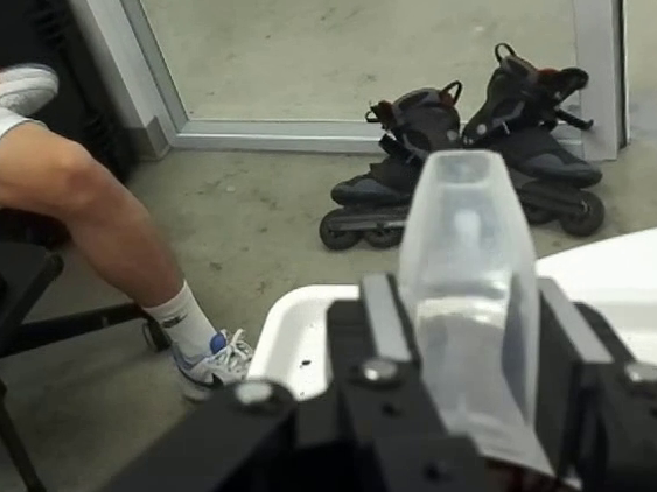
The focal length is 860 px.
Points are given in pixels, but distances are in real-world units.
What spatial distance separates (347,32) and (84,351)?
3.833 feet

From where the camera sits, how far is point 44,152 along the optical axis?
1260 mm

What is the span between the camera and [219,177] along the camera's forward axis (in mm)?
2161

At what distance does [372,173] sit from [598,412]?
5.462ft

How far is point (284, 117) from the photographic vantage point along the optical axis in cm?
217.9

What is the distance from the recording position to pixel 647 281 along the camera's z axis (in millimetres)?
572

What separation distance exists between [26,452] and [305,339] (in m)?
1.128

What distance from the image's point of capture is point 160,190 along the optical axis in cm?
219.4

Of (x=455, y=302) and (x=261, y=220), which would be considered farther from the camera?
(x=261, y=220)

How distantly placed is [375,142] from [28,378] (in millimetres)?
941

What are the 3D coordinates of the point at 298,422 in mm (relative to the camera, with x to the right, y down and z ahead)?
(-4, 26, 123)

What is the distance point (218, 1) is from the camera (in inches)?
109.55

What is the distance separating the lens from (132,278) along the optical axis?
4.681 feet

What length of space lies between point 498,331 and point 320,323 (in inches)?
17.74

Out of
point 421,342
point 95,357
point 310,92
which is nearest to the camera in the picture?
point 421,342

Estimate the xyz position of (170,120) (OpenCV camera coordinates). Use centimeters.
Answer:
(-42.2, -33.5, 227.1)

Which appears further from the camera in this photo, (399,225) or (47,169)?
(399,225)

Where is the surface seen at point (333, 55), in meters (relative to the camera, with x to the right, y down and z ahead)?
(0.011, -0.521, 2.333)

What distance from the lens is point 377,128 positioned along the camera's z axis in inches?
79.49

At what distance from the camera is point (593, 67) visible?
1.686 metres

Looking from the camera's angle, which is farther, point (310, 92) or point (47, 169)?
point (310, 92)

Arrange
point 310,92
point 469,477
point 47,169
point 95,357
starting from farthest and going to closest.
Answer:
point 310,92 > point 95,357 > point 47,169 > point 469,477
